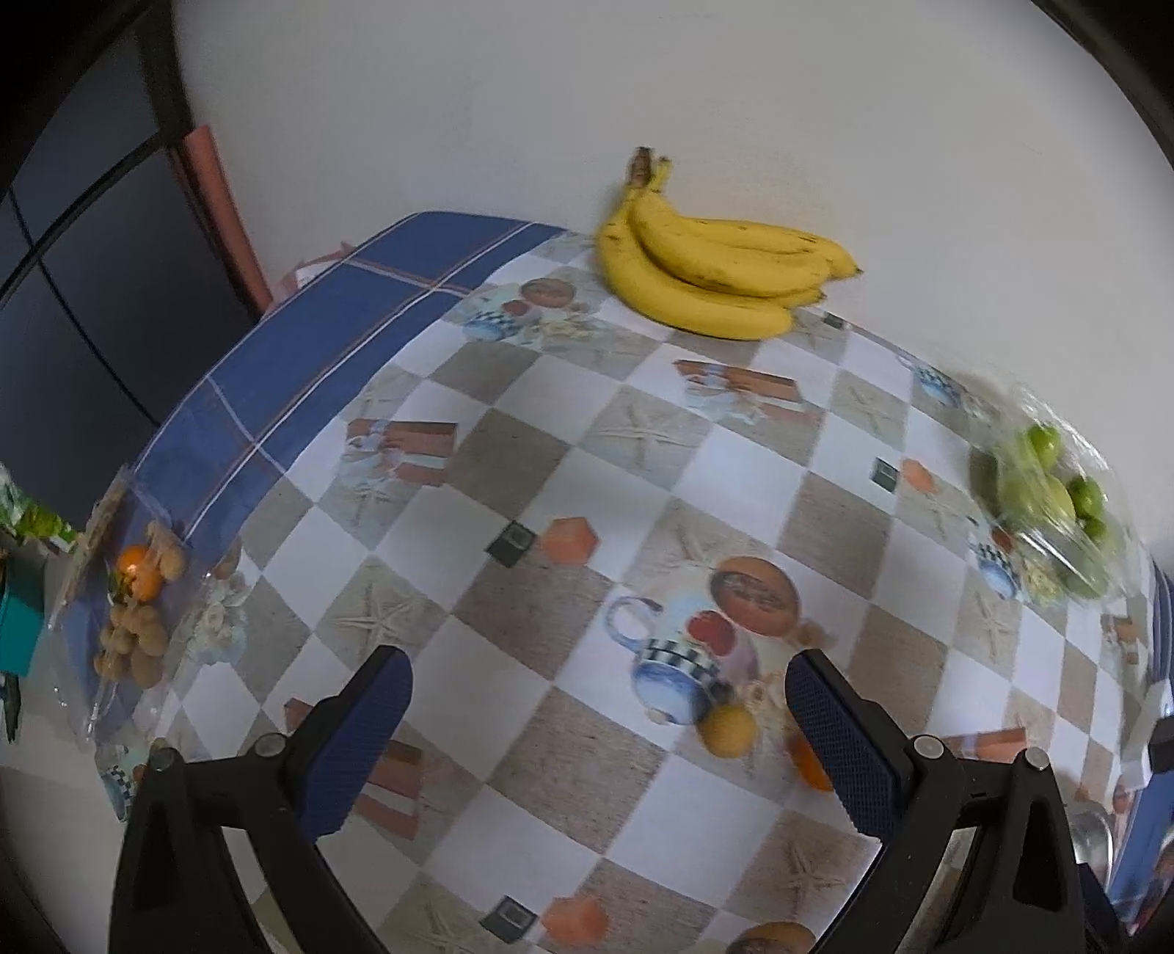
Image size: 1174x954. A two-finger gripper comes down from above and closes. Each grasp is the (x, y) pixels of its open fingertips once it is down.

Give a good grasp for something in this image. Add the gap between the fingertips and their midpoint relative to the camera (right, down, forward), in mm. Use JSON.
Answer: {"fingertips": [[722, 685], [726, 780]], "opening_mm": 47, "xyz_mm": [61, 102, 188]}

